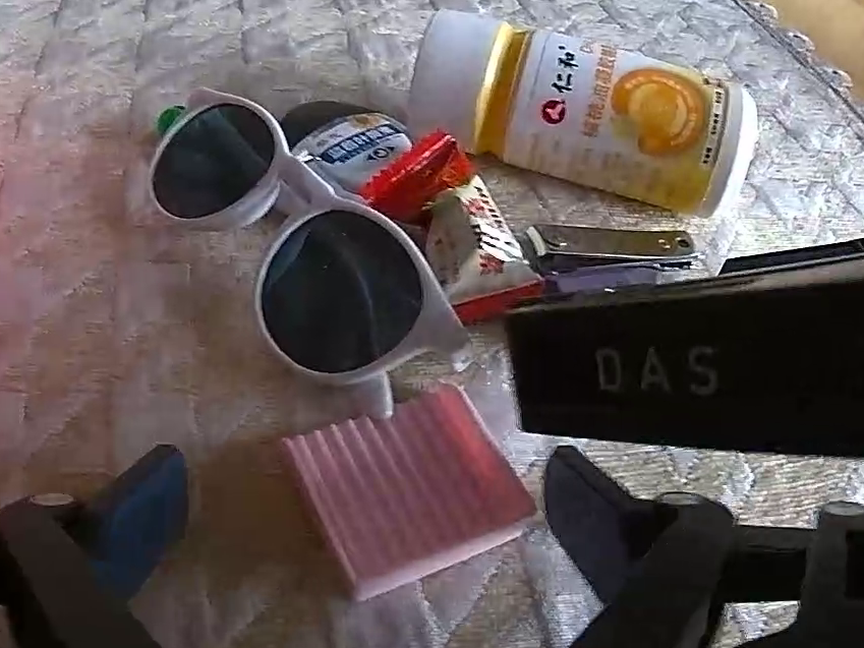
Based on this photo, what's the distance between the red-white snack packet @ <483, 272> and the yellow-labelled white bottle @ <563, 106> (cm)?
5.8 centimeters

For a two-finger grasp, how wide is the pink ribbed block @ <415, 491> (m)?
0.042 meters

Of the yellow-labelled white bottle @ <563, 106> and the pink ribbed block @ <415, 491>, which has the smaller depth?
the pink ribbed block

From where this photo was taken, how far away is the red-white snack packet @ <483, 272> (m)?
0.200 meters

